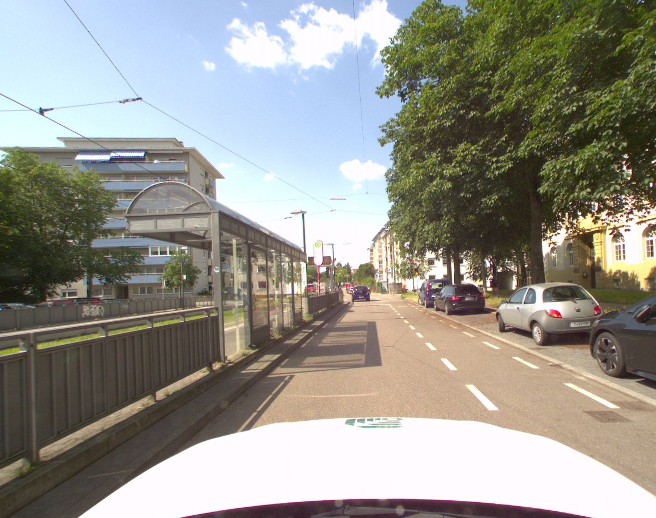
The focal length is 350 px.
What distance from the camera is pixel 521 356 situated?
22.2 ft

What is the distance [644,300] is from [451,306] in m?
11.9

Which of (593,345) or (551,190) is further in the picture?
(551,190)

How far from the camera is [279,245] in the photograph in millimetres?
10170

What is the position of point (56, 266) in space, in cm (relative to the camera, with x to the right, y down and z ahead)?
(-1927, 67, 2812)

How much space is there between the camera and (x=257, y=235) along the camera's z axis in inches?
329

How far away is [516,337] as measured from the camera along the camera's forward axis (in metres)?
9.04

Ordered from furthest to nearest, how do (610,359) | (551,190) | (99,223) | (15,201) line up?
(99,223)
(15,201)
(551,190)
(610,359)

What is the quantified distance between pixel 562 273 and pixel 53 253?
148ft

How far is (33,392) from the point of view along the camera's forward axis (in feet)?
9.14

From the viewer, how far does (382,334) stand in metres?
10.7

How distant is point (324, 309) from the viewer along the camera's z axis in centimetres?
1904

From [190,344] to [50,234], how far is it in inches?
1218

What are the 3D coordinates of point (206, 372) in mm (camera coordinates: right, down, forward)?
(-1766, 1689, 5438)

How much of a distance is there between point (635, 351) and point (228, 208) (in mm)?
7474

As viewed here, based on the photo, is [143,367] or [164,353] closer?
[143,367]

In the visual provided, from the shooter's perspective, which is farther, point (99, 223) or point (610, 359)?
point (99, 223)

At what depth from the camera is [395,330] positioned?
1151 cm

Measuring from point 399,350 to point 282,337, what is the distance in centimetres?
312

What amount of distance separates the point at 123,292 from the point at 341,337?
5726 cm

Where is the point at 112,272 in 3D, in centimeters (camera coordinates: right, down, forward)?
(-1754, 122, 3172)

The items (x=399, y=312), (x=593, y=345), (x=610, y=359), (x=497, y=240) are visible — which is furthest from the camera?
(x=497, y=240)

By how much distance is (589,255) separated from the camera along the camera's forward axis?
30057 mm
